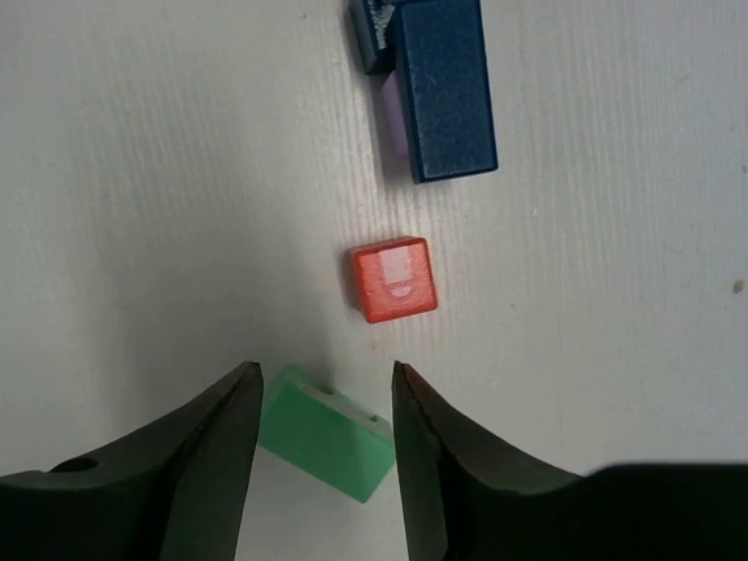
from the fingertips, is the long dark blue block at pixel (438, 42) under 20 centimeters away
yes

How far is it from the fingertips to the purple block at pixel (394, 111)? In cm, please. Use a full sentence.
The gap between the jaw tips and the purple block at pixel (394, 111) is about 11.5 centimeters.

from the fingertips, is the red block at pixel (394, 275) under 10 centimeters away
yes

